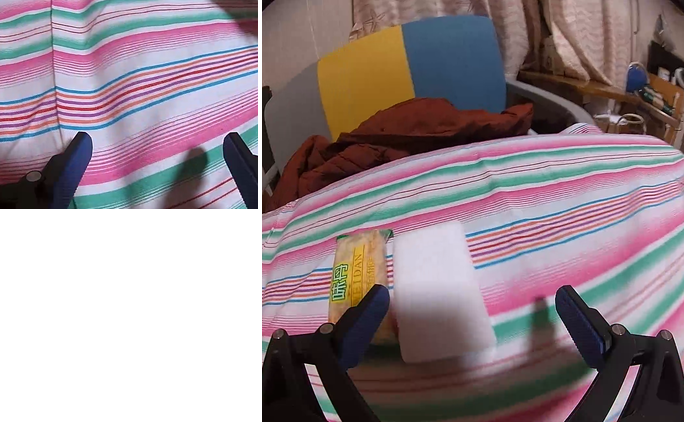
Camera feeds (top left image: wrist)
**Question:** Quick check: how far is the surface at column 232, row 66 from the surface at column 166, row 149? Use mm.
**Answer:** 101

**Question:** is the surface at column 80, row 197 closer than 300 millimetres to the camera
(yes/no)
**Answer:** Yes

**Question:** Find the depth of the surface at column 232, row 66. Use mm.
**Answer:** 170

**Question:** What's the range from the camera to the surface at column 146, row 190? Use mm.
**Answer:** 123

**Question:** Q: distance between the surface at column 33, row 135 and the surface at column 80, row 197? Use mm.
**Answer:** 53

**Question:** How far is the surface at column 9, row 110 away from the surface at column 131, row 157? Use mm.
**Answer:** 98

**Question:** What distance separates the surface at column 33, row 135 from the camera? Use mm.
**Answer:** 135

